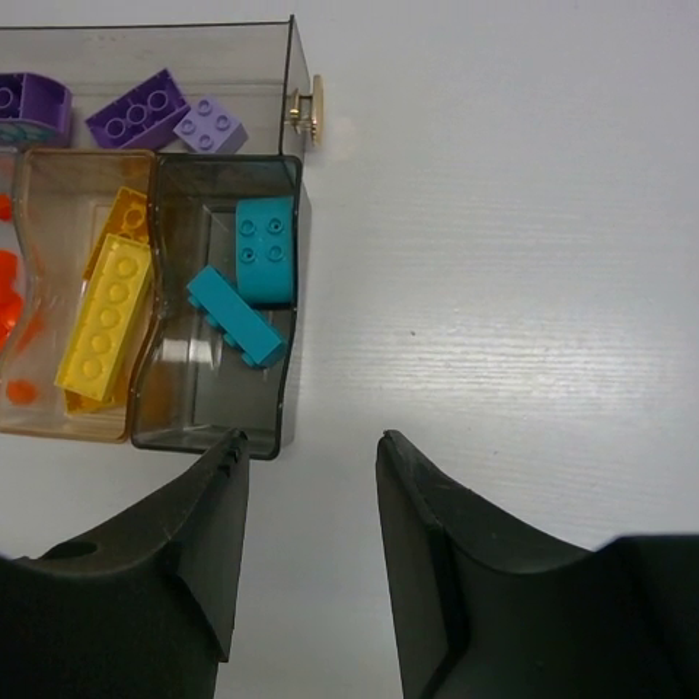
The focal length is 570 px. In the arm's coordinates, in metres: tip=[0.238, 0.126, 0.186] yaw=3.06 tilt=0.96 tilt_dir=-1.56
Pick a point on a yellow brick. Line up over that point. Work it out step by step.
Yellow brick: at (115, 294)
Going straight down, the gripper lands at: (360, 429)
Gap right in the picture ≈ -0.142 m
Gap up in the picture ≈ 0.082 m
Picture right, in the arm's axes = (cos(yaw), sin(yaw)) = (cos(3.06), sin(3.06)) = (-0.997, 0.082)
Picture up, in the arm's axes = (-sin(yaw), cos(yaw)) = (-0.082, -0.997)
Move = gap right * picture right + gap up * picture up = -0.142 * (-0.997, 0.082) + 0.082 * (-0.082, -0.997) = (0.135, -0.093) m
Goal = tip + move = (0.238, 0.126) + (0.135, -0.093) = (0.373, 0.033) m
Distance to move = sqrt(0.135^2 + (-0.093)^2) = 0.164 m
Lined up before moving (within 0.02 m)? 0.164 >= 0.02, so no
